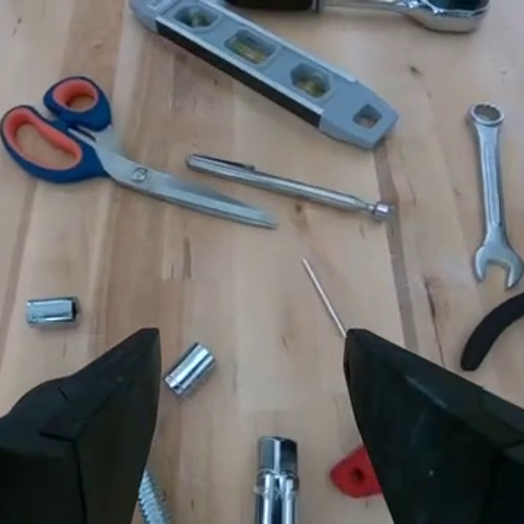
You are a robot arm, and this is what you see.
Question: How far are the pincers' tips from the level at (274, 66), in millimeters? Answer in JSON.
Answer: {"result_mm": 267}

